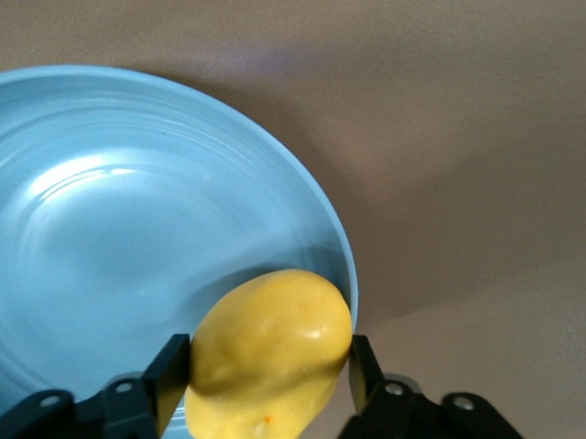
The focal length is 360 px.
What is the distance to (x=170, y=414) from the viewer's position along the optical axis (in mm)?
130

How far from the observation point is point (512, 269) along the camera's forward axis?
180 millimetres

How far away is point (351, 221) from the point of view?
16.7 centimetres

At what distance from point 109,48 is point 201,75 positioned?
0.120 feet

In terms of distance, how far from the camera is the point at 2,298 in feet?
0.54

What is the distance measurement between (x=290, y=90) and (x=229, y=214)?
0.195ft

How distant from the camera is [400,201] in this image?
0.17m

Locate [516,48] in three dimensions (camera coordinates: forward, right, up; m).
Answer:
(0.145, 0.091, 0.071)

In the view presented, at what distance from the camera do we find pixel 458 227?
17.0cm

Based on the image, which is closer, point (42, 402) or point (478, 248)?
point (42, 402)

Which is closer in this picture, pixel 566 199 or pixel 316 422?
pixel 566 199

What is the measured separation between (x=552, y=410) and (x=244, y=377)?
0.20 metres

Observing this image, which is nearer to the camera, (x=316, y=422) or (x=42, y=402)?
(x=42, y=402)

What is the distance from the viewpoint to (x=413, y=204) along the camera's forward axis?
16.6 cm

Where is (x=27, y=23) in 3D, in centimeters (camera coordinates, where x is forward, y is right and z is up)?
(13.4, -10.2, 7.5)

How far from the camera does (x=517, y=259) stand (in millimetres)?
178

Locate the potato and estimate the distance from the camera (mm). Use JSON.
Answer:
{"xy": [269, 352], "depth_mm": 132}

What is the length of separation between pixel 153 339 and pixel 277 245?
0.08 meters
